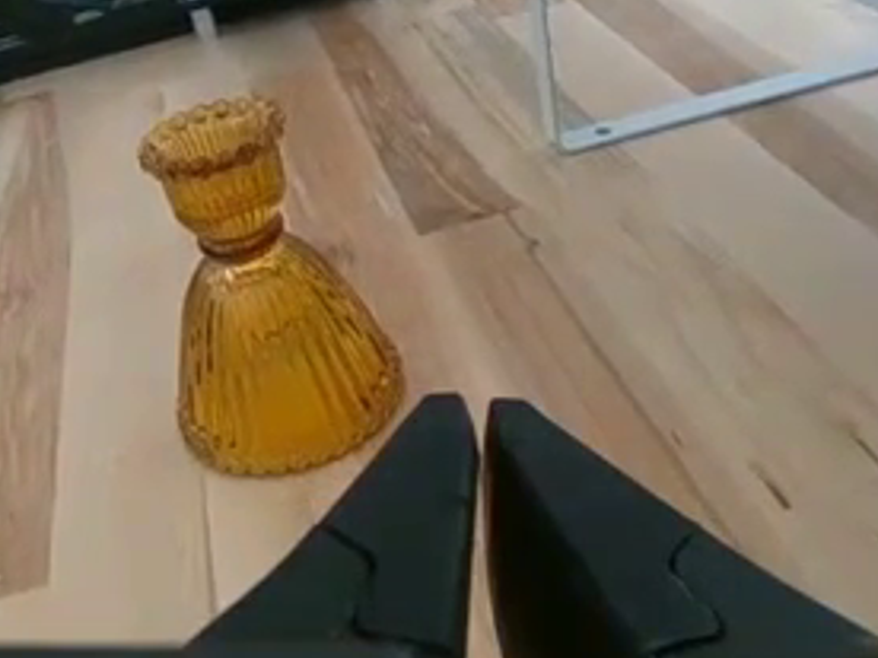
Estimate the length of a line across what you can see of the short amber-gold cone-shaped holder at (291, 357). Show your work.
Actual span ≈ 10.0 cm
Edges: (247, 100), (301, 468)
Apparent span = sqrt((301 - 247)^2 + (468 - 100)^2) = 372 px
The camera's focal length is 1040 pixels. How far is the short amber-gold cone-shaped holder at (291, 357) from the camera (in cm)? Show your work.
Distance from the camera = focal length * actual span / apparent span = 1040 * 10.0 / 372 = 28.0 cm
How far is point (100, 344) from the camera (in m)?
0.356
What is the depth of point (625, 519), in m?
0.075
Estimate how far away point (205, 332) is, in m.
0.284
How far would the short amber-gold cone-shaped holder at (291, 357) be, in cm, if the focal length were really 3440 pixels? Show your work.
Distance from the camera = focal length * actual span / apparent span = 3440 * 10.0 / 372 = 92.5 cm
